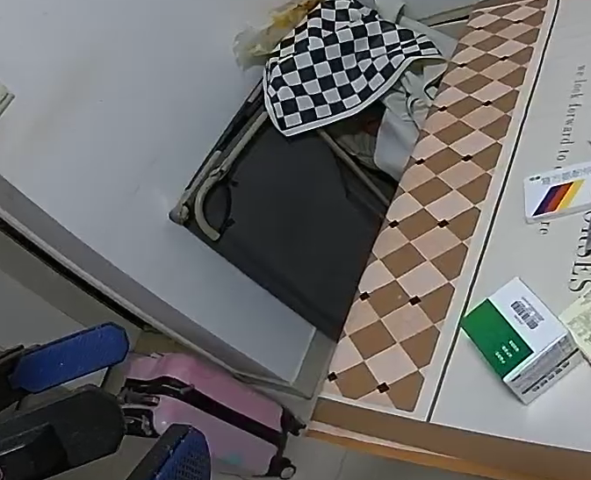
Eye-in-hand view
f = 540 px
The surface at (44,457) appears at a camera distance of 0.125 m.
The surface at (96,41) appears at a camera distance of 1.202 m.
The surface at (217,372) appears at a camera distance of 1.450 m.
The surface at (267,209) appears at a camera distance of 1.379 m.
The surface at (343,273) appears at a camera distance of 1.528 m.
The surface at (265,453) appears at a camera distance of 1.469 m.
